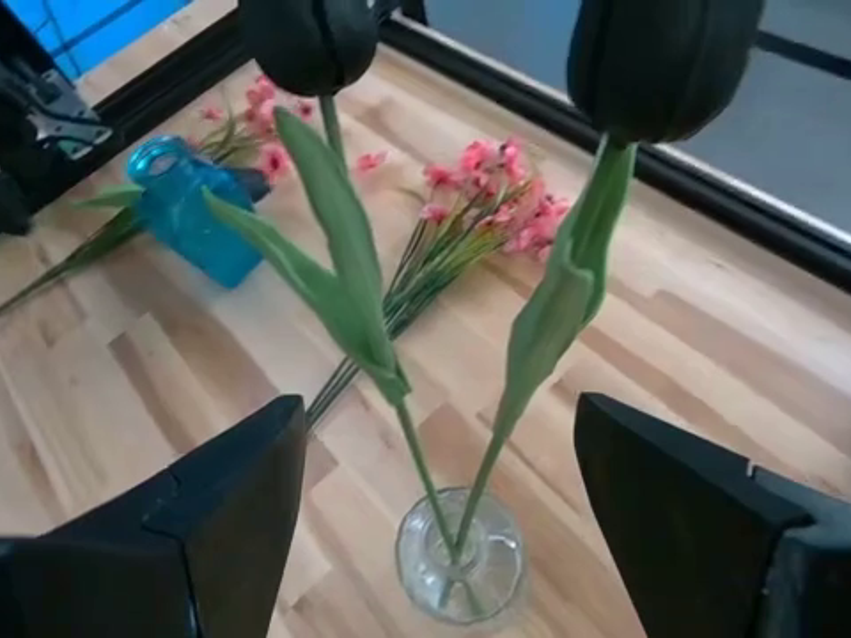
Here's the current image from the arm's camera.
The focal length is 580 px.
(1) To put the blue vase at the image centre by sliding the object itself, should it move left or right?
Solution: Right.
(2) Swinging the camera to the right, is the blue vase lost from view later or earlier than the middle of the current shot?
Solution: Earlier.
